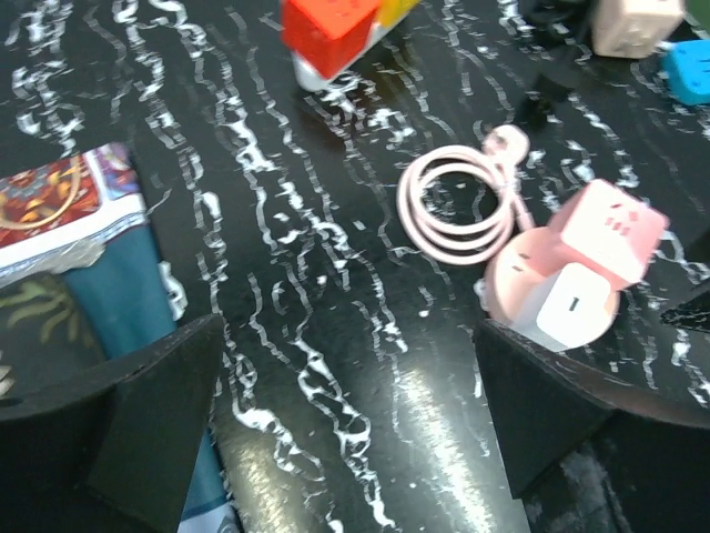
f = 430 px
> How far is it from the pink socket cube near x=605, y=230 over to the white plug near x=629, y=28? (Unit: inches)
They're about 10.0in apart.
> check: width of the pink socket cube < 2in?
no
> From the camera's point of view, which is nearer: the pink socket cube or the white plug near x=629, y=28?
It looks like the pink socket cube is nearer.
